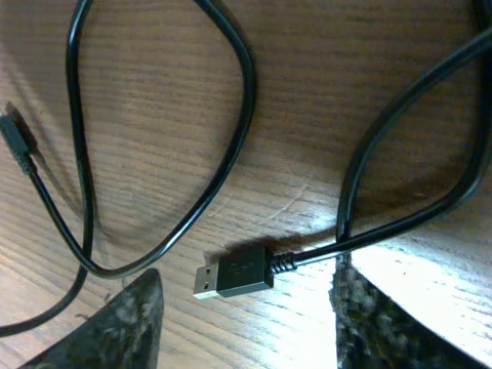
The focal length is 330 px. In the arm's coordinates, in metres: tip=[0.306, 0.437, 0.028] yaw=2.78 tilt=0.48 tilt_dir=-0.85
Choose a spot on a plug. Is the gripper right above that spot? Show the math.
Plug: at (238, 276)
Where the gripper would land: (275, 263)
Offset right in the image ≈ -0.013 m
Offset up in the image ≈ -0.007 m
Image right, in the arm's axes = (cos(yaw), sin(yaw)) = (cos(2.78), sin(2.78)) = (-0.935, 0.354)
Image up, in the arm's axes = (-sin(yaw), cos(yaw)) = (-0.354, -0.935)
Move = offset right × image right + offset up × image up = -0.013 × (-0.935, 0.354) + (-0.007) × (-0.354, -0.935) = (0.015, 0.002) m
Target = tip + move = (0.306, 0.437) + (0.015, 0.002) = (0.321, 0.439) m
Distance to move = √(0.015² + 0.002²) = 0.015 m
Lined up (within 0.02 m)? 0.015 < 0.02, so yes
